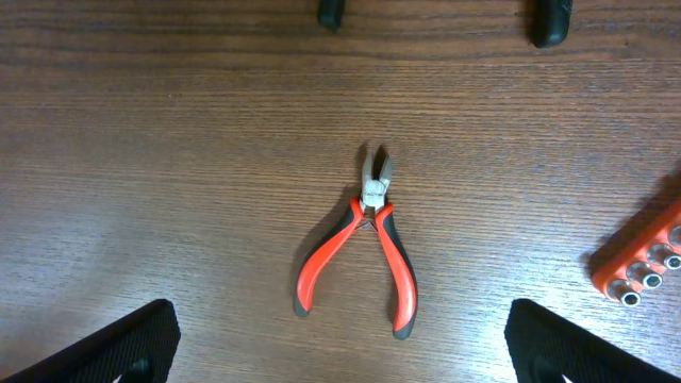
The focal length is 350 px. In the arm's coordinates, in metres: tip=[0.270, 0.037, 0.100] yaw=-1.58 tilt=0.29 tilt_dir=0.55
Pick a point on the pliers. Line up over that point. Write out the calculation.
Pliers: at (375, 186)
Spot straight below the gripper: (366, 219)
Error right in the picture: about 0.005 m
Error up in the picture: about 0.019 m
Picture right, in the arm's axes = (cos(yaw), sin(yaw)) = (cos(-1.58), sin(-1.58)) = (-0.009, -1.000)
Picture up, in the arm's axes = (-sin(yaw), cos(yaw)) = (1.000, -0.009)
Move = error right * picture right + error up * picture up = 0.005 * (-0.009, -1.000) + 0.019 * (1.000, -0.009) = (0.019, -0.005) m
Goal = tip + move = (0.270, 0.037) + (0.019, -0.005) = (0.289, 0.032) m
Distance to move = sqrt(0.019^2 + (-0.005)^2) = 0.01965 m
Already lined up (within 0.02 m)? 0.01965 < 0.02, so yes
